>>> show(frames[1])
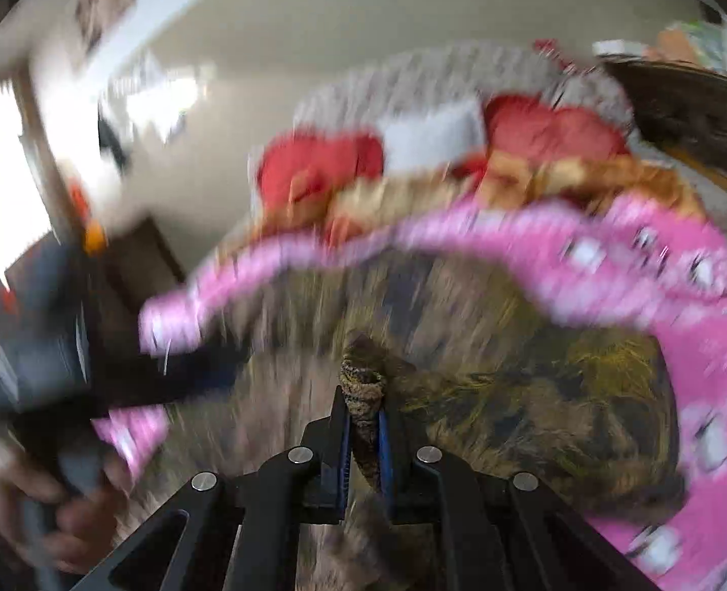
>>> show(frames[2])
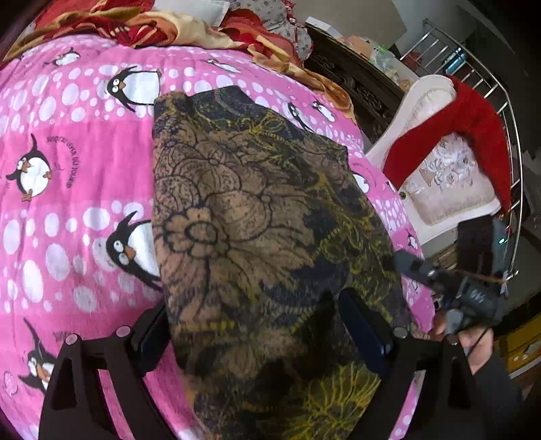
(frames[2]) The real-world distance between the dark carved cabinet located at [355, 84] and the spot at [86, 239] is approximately 1251 mm.
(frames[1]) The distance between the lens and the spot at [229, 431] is 260 mm.
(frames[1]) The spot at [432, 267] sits 277 mm from the camera.
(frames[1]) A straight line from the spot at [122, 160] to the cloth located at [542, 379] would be 2175 mm long.
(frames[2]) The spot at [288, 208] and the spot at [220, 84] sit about 141 mm from each other.
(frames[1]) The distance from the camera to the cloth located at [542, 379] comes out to 180 mm.
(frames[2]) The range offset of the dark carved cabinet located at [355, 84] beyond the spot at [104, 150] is 721 mm.
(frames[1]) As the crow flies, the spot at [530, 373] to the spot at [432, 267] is 130 mm.
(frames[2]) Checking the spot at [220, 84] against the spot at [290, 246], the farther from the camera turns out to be the spot at [220, 84].
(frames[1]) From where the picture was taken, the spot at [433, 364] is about 231 mm away.
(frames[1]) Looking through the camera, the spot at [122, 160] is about 1352 mm away.
